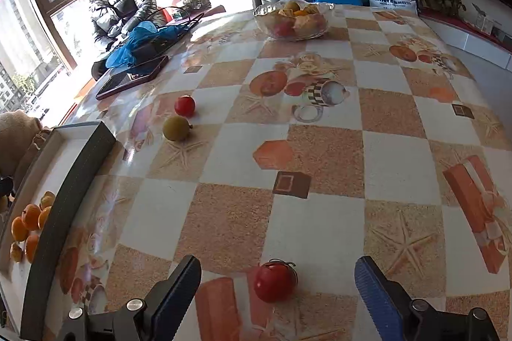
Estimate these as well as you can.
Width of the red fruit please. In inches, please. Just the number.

0.9

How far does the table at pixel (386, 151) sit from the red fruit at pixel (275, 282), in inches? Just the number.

5.2

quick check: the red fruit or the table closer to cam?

red fruit

